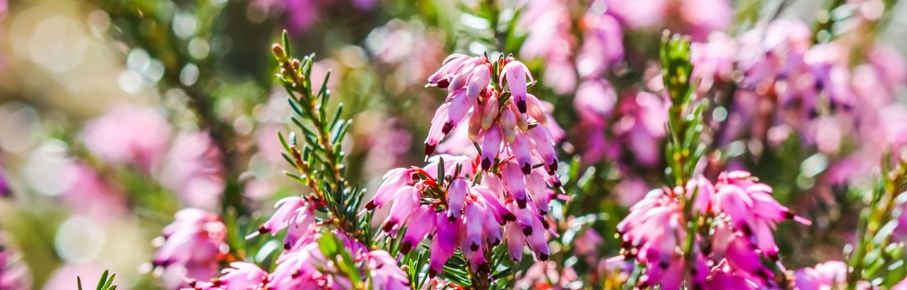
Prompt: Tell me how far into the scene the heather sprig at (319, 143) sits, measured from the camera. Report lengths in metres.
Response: Depth: 0.217 m.

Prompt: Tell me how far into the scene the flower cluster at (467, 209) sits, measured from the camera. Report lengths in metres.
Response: Depth: 0.195 m.

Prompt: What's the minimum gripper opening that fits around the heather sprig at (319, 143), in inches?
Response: Approximately 0.5 in.

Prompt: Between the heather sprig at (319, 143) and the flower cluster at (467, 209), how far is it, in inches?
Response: About 1.4 in.

